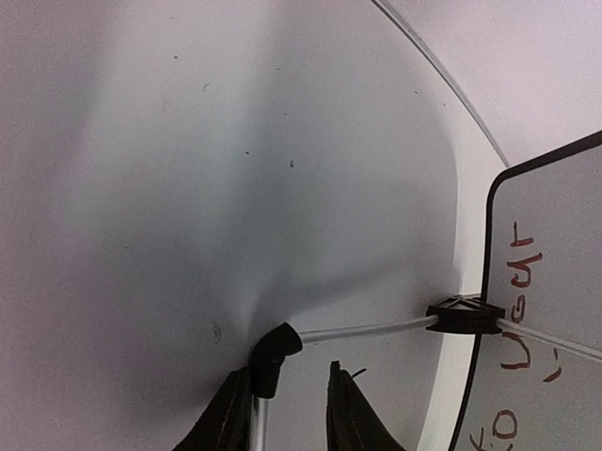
The depth of pixel 550,213 is 4.6 inches.
The distance of pixel 260,85 from pixel 432,158 is about 4.8 inches.
From the lens, pixel 260,85 is about 4.2 inches away.
Relative to the camera, pixel 339,191 sits at a depth of 5.1 inches.
Of pixel 432,158 and pixel 188,23, the more distant from the viewpoint is pixel 432,158.
From the lens, pixel 261,319 is about 4.1 inches away.
Pixel 462,322 appears at a camera distance of 5.7 inches.
